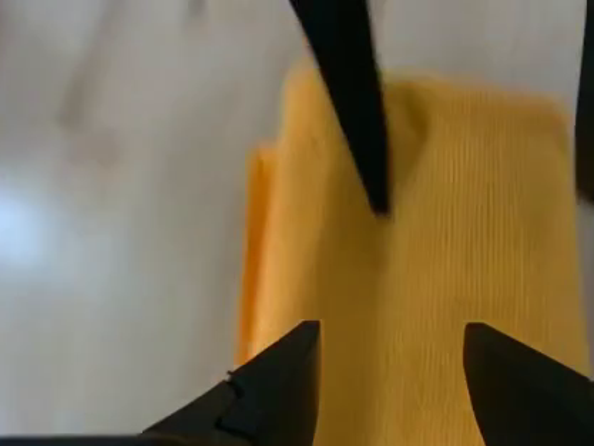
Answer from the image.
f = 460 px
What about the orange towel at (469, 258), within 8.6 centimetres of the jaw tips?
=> Yes.
